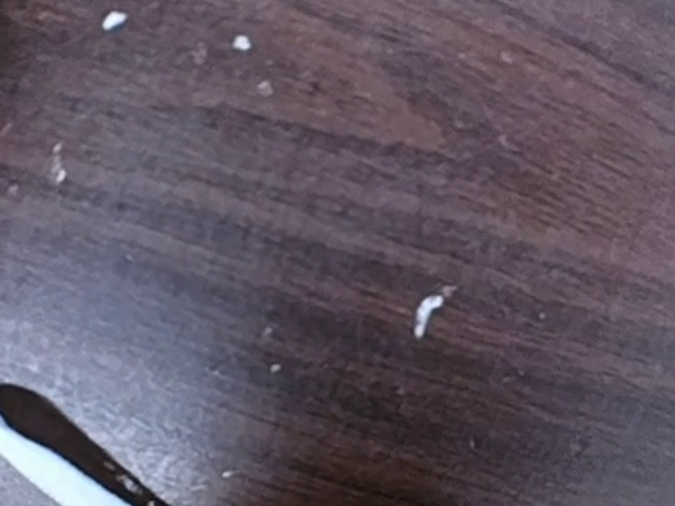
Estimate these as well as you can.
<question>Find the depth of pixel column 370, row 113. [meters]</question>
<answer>0.088</answer>
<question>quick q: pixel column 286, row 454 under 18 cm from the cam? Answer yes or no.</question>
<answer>yes</answer>
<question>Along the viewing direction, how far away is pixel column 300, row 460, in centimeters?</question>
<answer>9.1</answer>
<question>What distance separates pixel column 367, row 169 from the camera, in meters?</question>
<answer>0.088</answer>
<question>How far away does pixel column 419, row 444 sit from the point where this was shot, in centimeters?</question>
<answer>9.0</answer>
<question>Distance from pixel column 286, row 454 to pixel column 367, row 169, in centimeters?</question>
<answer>4.5</answer>
